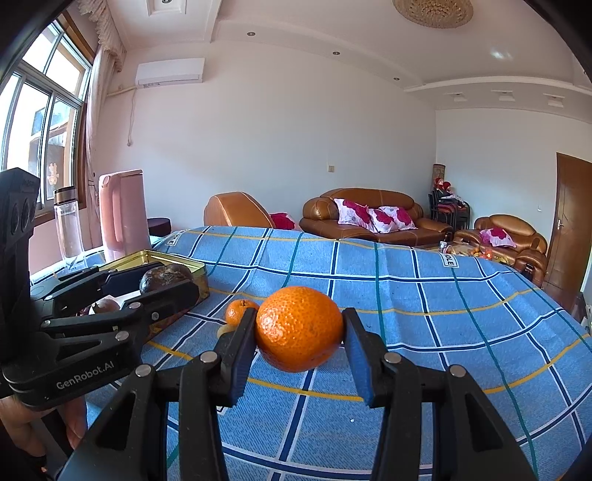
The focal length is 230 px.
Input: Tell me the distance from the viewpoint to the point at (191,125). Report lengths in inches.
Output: 78.6
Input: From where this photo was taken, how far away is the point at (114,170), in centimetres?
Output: 174.8
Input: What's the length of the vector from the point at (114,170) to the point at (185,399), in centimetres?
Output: 279.2
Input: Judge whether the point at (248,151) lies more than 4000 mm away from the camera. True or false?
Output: false
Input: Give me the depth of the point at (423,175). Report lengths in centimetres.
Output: 359.7
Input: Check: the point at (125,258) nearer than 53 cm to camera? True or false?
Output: true
